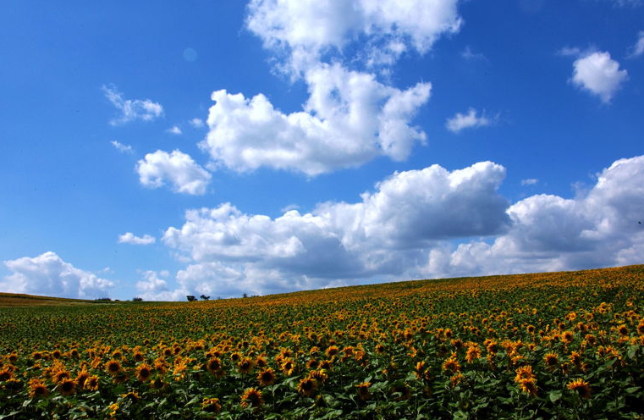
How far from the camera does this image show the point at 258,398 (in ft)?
19.1

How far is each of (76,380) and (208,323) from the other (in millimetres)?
19925

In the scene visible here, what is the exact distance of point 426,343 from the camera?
9479 millimetres

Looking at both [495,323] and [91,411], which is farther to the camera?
[495,323]

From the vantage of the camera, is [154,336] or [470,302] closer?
[154,336]

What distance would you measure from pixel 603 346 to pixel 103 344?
16.1 meters

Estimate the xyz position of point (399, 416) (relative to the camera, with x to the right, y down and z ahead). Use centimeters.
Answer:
(108, 286, 571)

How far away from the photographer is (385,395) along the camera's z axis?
599cm

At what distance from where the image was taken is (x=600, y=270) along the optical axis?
122 feet

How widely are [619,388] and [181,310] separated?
1603 inches

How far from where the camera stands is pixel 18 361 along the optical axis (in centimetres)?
1037

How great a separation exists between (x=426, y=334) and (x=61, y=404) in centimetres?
762

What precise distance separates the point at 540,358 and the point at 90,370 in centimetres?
830

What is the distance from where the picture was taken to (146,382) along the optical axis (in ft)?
22.2

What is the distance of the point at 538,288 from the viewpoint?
2848 centimetres

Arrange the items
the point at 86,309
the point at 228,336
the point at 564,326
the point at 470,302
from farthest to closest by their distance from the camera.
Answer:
the point at 86,309
the point at 470,302
the point at 228,336
the point at 564,326

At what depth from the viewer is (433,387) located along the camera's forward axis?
20.3 feet

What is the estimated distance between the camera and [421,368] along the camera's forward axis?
20.9ft

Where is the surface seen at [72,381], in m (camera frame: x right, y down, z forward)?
(-3.87, 2.66, 6.41)

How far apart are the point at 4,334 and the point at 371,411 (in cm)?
3056

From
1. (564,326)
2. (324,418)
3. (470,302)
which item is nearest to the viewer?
(324,418)

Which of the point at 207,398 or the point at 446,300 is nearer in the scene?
the point at 207,398

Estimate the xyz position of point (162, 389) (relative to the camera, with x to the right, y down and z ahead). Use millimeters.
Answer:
(-2520, 2843, 6509)
